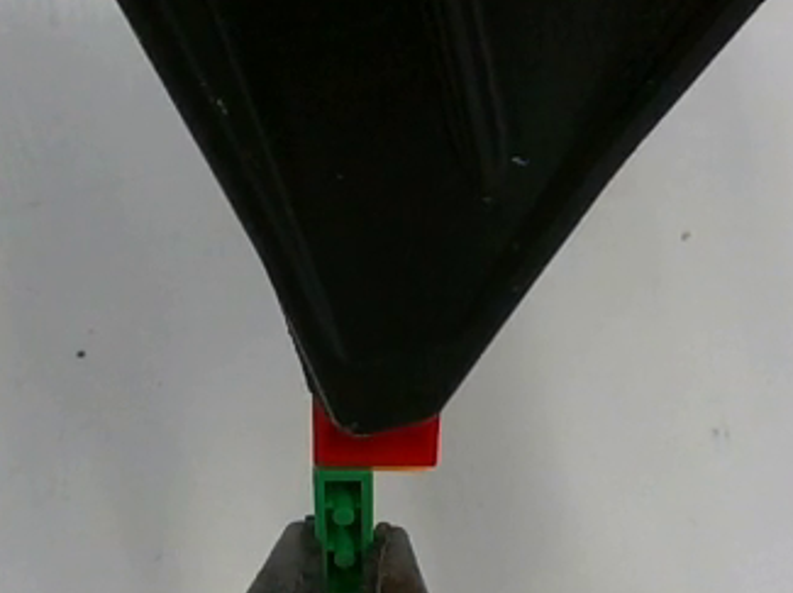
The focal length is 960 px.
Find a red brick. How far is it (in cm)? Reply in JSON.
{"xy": [379, 440], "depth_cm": 12.0}
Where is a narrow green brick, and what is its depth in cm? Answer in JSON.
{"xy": [347, 528], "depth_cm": 13.3}
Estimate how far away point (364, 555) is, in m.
0.13
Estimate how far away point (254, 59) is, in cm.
8.1
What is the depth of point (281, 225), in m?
0.09
